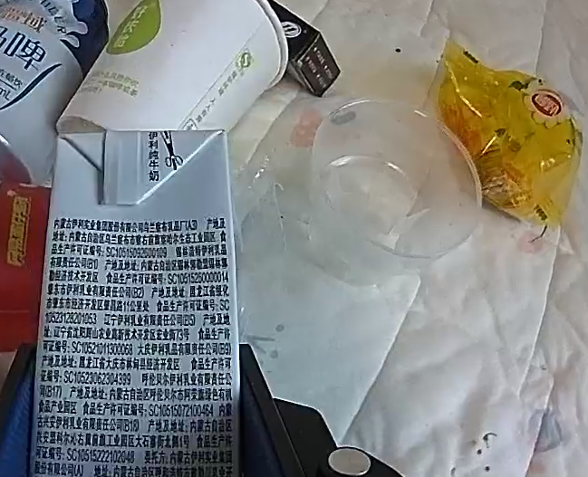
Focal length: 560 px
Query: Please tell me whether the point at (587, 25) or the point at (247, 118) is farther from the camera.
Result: The point at (587, 25).
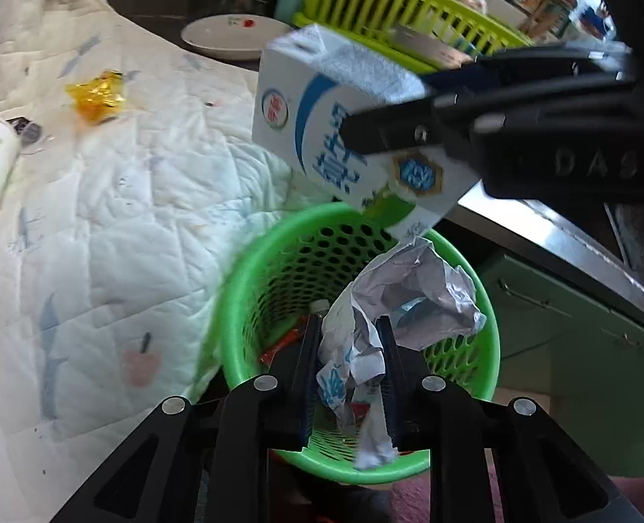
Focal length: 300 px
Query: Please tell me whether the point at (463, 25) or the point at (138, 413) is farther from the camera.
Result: The point at (463, 25).
